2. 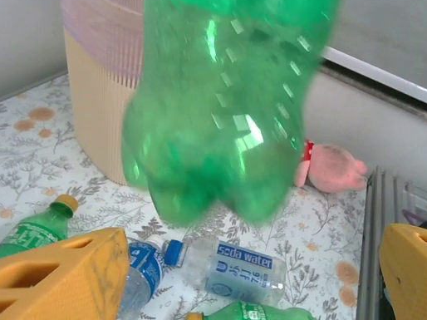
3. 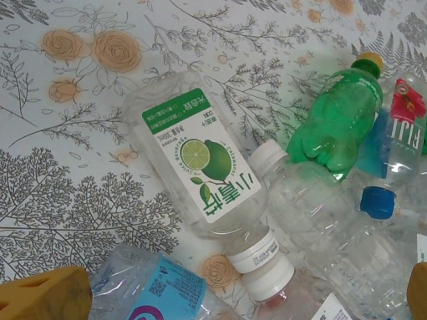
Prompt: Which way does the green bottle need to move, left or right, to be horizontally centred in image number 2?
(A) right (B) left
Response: A

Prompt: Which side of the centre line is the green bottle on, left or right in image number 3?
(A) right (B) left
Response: A

